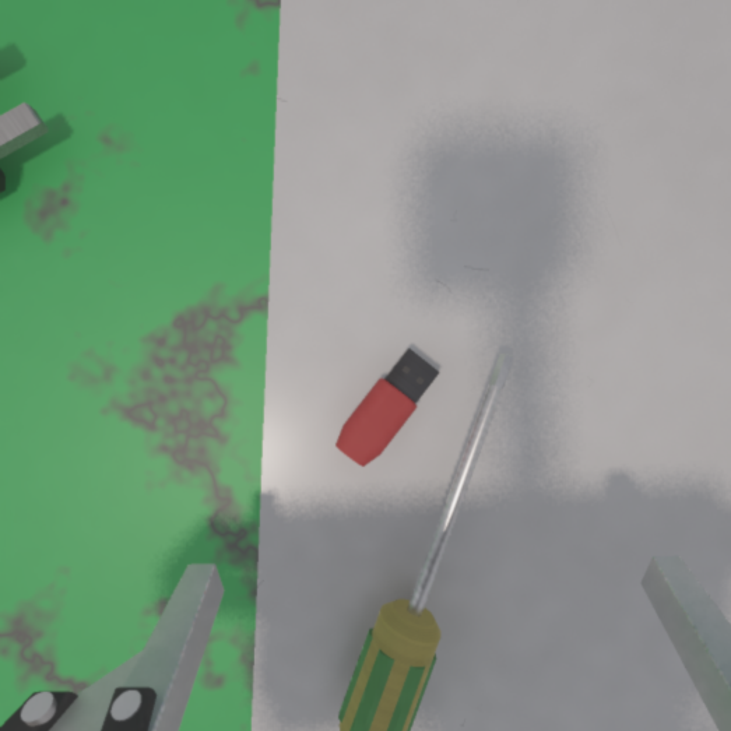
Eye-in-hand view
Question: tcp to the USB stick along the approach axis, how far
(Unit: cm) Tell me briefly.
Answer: 4.1 cm ahead.

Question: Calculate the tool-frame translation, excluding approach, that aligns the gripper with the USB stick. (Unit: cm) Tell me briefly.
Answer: 1.1 cm left and 1.9 cm up, then it's aligned.

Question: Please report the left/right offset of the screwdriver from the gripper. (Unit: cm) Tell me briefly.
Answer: About 0.5 cm left, I think.

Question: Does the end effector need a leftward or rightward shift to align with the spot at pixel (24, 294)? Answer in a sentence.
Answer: Pretty sure it's left.

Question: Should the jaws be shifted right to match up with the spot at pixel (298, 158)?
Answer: No

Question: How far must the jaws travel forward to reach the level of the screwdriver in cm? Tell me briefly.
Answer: Approx. 0.5 cm.

